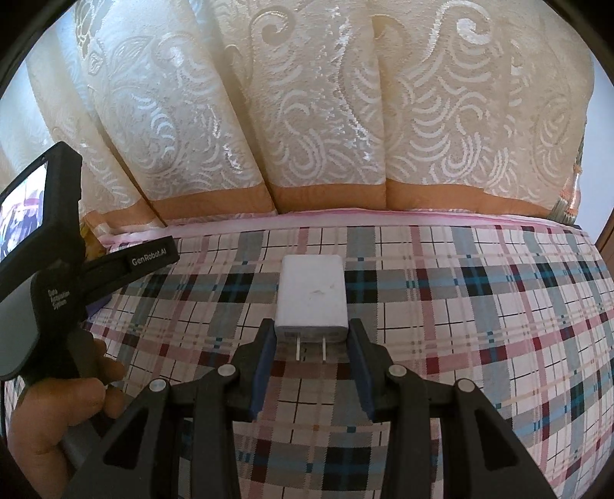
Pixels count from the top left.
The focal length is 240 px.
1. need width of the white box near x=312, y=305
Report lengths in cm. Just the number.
3.6
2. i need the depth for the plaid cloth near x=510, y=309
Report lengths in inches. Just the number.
4.6
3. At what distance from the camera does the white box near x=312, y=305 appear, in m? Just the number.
0.120
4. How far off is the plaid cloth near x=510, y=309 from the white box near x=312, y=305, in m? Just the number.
0.137
